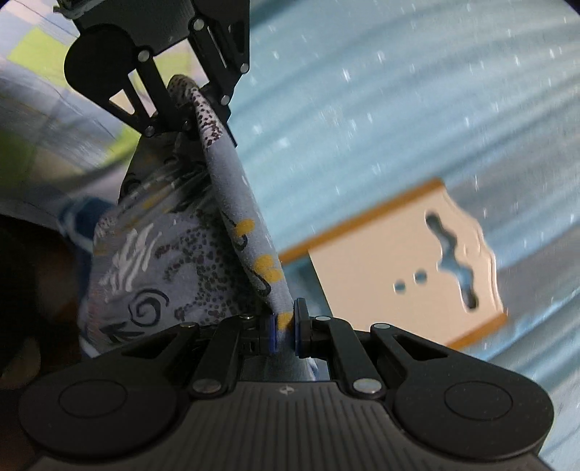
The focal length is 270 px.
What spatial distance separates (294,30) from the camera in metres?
0.631

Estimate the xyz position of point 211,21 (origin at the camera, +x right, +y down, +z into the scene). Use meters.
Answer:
(-0.041, -0.120, 0.105)

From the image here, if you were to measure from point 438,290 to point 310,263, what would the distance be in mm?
318

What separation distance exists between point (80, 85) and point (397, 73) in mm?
672

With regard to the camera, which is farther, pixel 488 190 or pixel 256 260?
pixel 488 190

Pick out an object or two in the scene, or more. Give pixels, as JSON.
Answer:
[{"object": "garment", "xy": [174, 261]}]

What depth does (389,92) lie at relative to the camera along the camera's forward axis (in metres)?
0.544

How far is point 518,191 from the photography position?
0.473m

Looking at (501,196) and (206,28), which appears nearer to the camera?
(206,28)

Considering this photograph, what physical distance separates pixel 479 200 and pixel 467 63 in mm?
363

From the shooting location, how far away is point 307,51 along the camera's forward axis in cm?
61.7

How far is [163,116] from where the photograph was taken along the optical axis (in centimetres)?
13.0

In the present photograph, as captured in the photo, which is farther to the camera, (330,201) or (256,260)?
(330,201)

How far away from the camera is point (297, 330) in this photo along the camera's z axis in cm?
9.9

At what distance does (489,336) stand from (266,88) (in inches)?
32.57

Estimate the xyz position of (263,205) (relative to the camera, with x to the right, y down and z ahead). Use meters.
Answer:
(-0.061, -0.097, 0.677)

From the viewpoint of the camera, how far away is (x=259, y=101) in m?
0.649

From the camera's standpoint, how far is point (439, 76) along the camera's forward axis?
1.631 feet
